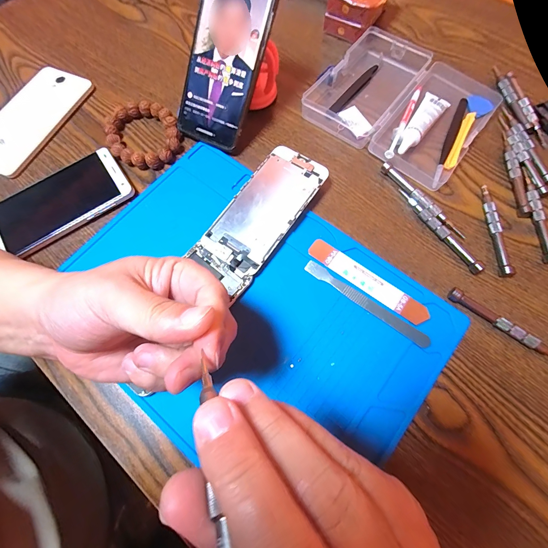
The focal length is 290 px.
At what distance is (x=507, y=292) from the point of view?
257 mm

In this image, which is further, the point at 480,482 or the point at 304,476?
the point at 480,482

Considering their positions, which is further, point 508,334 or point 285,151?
point 285,151

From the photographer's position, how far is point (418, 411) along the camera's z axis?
0.739 feet

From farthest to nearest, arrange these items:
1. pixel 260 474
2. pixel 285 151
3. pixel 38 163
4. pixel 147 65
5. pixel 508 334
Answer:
pixel 147 65 > pixel 38 163 > pixel 285 151 > pixel 508 334 > pixel 260 474

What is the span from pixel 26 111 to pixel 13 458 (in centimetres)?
37.6

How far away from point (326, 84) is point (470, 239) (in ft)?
0.781

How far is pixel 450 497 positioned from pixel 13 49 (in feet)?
2.282

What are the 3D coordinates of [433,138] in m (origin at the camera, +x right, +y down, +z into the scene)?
(0.176, -0.149, 0.314)

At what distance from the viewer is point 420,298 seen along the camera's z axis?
25.4 centimetres

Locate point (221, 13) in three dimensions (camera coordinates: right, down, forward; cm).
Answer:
(-5.0, -24.5, 26.9)

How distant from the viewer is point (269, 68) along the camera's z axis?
0.984 ft

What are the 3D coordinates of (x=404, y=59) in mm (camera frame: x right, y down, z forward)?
(163, -268, 356)

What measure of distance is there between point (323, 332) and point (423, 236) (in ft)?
0.454

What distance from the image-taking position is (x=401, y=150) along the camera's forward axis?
0.290 metres

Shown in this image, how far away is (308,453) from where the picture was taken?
9.6cm

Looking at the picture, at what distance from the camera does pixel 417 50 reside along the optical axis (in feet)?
1.101

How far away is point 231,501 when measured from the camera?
7.9cm

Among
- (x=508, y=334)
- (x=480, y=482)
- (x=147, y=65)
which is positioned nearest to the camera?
(x=480, y=482)

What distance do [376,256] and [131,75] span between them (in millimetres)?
375

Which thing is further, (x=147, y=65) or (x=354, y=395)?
(x=147, y=65)

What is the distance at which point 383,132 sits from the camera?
0.314m

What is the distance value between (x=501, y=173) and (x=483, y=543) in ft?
1.056
